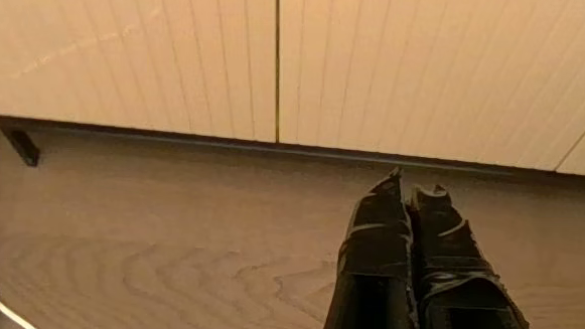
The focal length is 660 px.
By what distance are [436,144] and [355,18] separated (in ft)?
0.704

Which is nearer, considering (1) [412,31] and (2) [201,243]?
(1) [412,31]

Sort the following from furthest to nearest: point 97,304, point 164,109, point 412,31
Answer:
point 97,304 → point 164,109 → point 412,31

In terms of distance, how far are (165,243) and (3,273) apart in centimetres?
19.1

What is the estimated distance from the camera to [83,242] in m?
0.810

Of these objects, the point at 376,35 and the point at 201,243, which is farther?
the point at 201,243

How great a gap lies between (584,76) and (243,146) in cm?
37.4

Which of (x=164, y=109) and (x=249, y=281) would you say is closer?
(x=164, y=109)

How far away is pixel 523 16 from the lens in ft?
1.646

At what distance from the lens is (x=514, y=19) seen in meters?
0.507

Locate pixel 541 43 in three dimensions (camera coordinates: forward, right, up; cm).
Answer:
(52.8, 20.0, 9.7)

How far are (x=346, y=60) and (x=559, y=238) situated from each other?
411 mm

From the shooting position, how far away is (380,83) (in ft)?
1.977

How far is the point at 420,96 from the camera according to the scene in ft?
2.010

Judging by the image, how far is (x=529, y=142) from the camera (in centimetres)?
66.7

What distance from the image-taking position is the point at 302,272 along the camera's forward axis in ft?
2.630

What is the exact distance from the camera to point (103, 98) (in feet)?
2.183

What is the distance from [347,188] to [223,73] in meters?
0.301

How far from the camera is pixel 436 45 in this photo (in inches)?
21.43

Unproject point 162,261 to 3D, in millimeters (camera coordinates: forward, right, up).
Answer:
(804, -160, -120)

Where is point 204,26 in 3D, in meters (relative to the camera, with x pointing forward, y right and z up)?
(0.551, -0.071, 0.110)

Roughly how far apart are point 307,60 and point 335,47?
0.106ft

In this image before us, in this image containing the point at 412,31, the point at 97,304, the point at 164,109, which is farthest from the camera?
the point at 97,304
